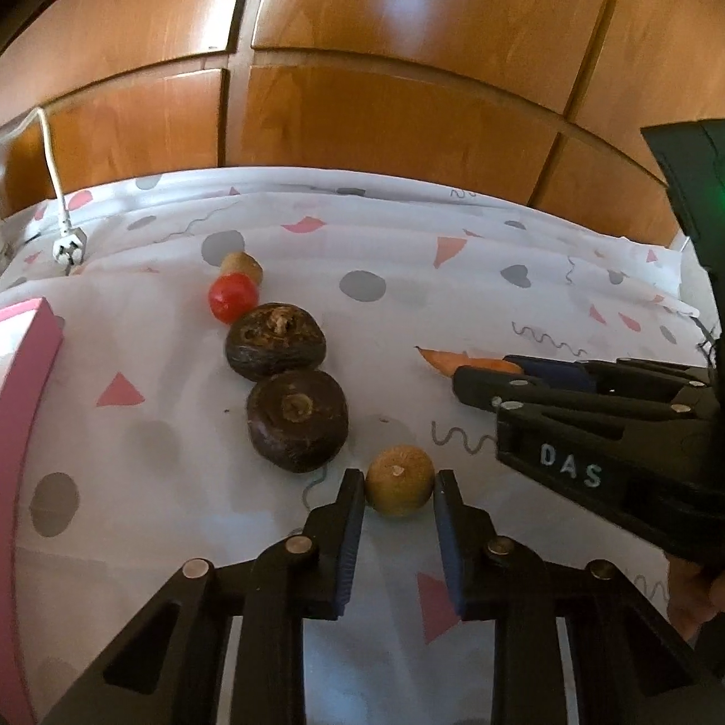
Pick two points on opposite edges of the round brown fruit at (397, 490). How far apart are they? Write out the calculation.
True size ≈ 2.6 cm
Edges: (395, 516), (403, 445)
Apparent size = sqrt((403 - 395)^2 + (516 - 445)^2) = 71 px
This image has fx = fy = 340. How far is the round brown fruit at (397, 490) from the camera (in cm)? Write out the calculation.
Distance from the camera = focal length * true size / apparent size = 340 * 2.6 / 71 = 12.5 cm
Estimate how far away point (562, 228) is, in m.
0.385
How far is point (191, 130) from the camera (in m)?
0.225
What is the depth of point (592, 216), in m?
0.408
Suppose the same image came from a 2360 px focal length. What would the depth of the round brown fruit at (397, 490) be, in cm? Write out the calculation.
Distance from the camera = focal length * true size / apparent size = 2360 * 2.6 / 71 = 86.4 cm
